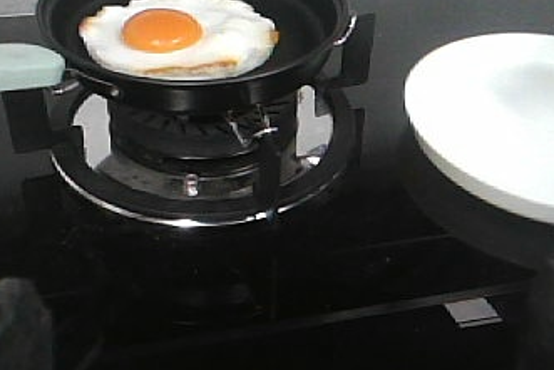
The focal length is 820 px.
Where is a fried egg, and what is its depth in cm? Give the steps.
Location: (169, 34)
Edge pixels: (79, 31), (276, 39)
Span in pixels = √((276 - 79)² + (39 - 31)²) = 197 px
Actual span ≈ 10.6 cm
Depth = focal length × actual span / span in pixels = 820 × 10.6 / 197 = 44.1 cm
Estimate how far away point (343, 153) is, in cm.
47.0
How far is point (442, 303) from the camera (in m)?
0.392
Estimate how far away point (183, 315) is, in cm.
37.9
